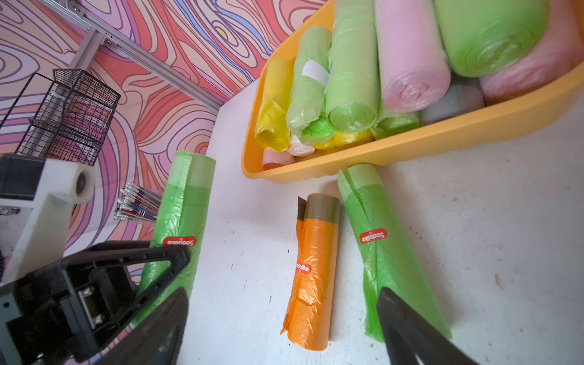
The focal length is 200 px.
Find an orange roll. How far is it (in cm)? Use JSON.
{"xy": [307, 321], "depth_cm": 21.0}
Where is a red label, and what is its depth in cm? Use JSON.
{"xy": [376, 234], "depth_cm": 18.4}
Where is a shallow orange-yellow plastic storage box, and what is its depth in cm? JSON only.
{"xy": [509, 119], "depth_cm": 12.7}
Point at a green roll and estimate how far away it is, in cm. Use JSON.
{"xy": [390, 260], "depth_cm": 17.2}
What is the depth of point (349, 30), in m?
0.209
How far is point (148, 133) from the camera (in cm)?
65.4
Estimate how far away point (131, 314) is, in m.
0.161
